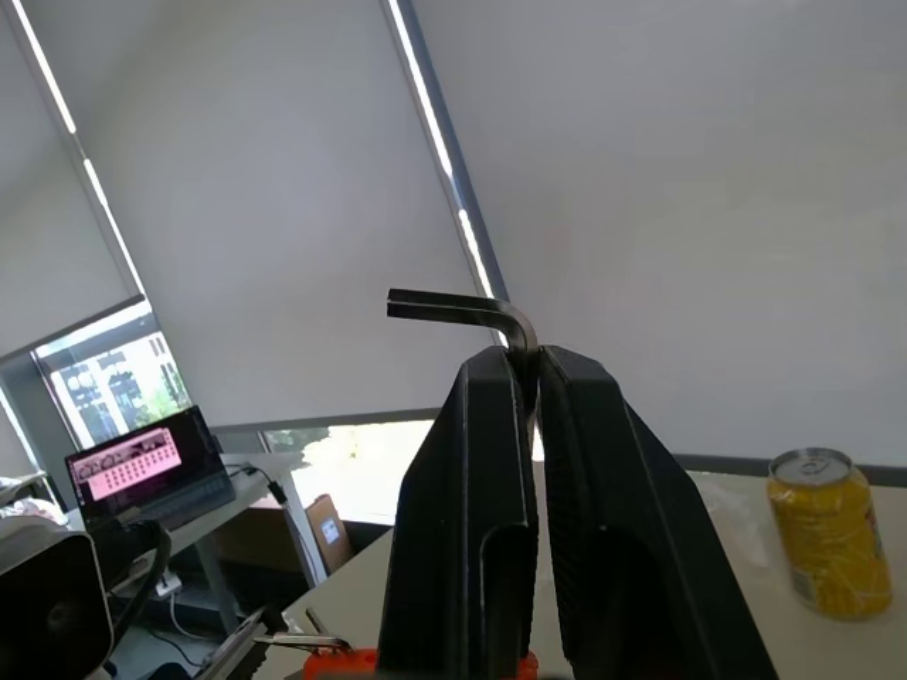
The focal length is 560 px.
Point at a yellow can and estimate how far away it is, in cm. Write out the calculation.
Pixel: (818, 530)
Endpoints: (808, 448), (851, 620)
Size in pixels = sqrt((851 - 808)**2 + (620 - 448)**2) = 177 px
Real size ~ 11.2 cm
Distance = focal length * real size / size in pixels = 560 * 11.2 / 177 = 35.4 cm
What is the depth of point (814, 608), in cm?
37.9
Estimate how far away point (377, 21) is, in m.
0.767
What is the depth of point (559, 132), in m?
0.675
